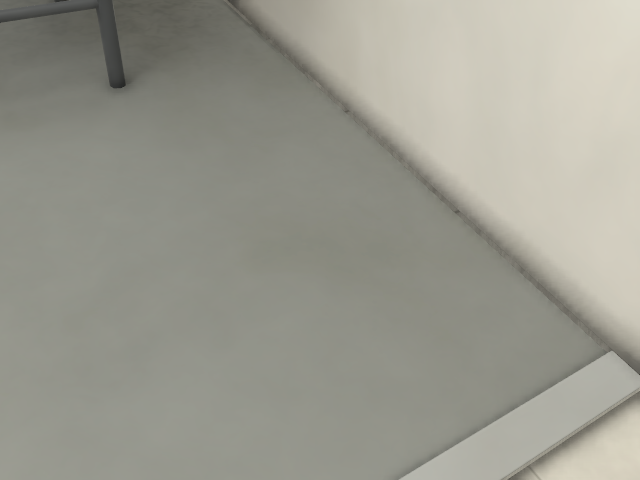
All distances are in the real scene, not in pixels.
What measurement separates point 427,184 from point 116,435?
57.8 cm

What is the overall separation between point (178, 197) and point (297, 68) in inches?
16.70

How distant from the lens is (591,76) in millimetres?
639

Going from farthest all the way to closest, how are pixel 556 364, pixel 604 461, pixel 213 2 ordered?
pixel 213 2 > pixel 556 364 > pixel 604 461

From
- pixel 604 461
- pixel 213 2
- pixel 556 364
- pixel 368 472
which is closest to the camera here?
pixel 368 472

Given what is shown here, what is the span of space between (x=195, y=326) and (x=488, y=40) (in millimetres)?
496

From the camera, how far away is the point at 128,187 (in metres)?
0.856

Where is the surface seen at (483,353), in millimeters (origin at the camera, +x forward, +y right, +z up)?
(696, 189, -131)

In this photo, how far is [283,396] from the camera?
0.635 m

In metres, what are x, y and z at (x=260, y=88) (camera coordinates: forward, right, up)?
(1.078, -0.106, 0.271)

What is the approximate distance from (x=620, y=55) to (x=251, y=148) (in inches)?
21.04

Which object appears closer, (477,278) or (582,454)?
(582,454)

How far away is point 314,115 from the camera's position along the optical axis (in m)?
1.029

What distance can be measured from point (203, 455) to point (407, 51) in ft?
2.032

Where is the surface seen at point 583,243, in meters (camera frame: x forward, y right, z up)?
(0.718, 0.314, -0.004)

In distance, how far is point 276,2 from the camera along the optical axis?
3.852ft

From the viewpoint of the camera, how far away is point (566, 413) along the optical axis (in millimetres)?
639

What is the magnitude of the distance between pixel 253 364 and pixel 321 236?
0.222m

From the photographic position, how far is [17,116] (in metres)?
0.957

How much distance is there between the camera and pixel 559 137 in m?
0.699

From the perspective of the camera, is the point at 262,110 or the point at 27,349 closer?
the point at 27,349

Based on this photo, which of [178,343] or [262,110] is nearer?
[178,343]

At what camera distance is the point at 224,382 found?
0.642 meters
